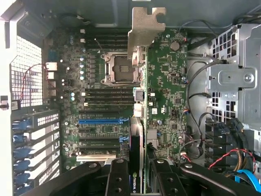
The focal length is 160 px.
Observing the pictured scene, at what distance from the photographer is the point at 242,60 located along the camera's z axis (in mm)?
286

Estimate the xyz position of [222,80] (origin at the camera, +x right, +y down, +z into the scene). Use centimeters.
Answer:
(16.5, -3.5, 28.3)

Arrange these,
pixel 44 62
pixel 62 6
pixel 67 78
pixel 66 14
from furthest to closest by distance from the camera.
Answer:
pixel 67 78 → pixel 44 62 → pixel 66 14 → pixel 62 6

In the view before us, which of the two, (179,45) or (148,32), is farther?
(179,45)

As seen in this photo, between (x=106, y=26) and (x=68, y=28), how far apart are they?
0.272 feet

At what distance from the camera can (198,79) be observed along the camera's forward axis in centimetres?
37.6

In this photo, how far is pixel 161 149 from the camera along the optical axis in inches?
14.37

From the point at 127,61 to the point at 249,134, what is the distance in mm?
275

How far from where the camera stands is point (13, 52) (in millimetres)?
218

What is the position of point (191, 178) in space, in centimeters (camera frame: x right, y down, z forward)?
(3.5, 4.6, 9.2)

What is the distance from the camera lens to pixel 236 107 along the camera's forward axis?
0.29 meters

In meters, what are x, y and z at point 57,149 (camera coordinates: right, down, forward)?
(-0.157, 0.107, 0.345)

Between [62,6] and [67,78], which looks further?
[67,78]

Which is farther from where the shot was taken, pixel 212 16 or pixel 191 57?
pixel 191 57

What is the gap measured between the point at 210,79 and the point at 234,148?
5.22 inches

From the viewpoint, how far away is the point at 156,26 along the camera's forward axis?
10.7 cm

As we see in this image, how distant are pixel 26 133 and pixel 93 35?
0.769 ft

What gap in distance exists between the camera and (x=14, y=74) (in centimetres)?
23.0

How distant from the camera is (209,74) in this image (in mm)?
285

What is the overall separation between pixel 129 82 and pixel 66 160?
0.741 feet

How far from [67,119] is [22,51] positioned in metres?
0.16

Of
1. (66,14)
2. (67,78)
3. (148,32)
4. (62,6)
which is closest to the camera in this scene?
(148,32)

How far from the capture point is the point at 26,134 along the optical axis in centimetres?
24.6
